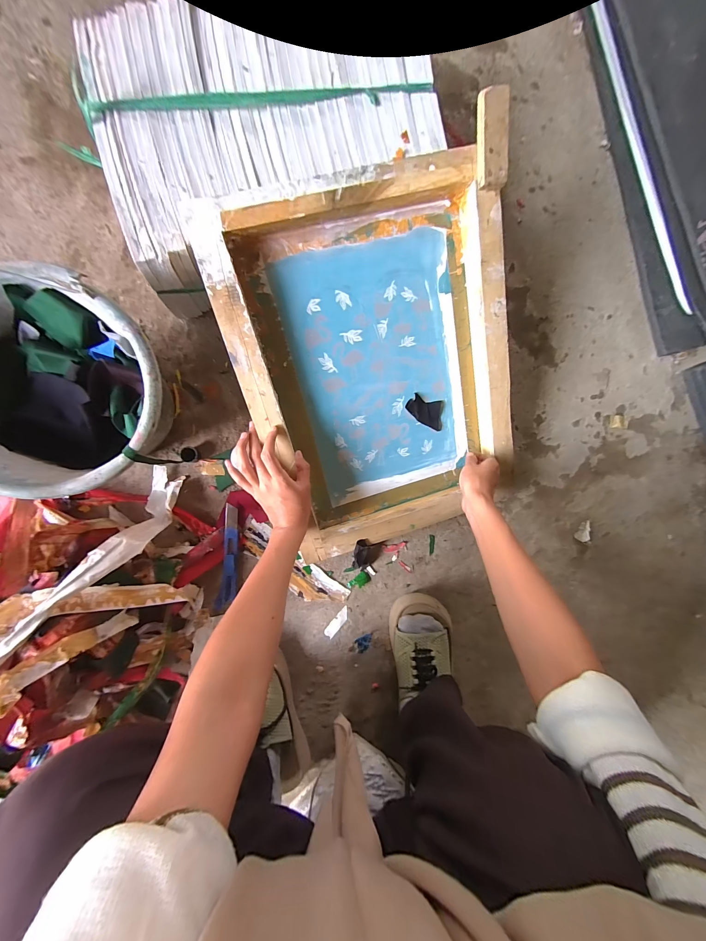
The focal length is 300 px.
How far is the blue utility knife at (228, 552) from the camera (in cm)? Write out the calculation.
Edge pixels: (235, 506), (223, 613)
Real size across the view ≈ 17.1 cm
Size in pixels = √((235 - 223)² + (613 - 506)²) = 108 px
Distance from the camera = focal length · real size / size in pixels = 300 · 17.1 / 108 = 47.5 cm
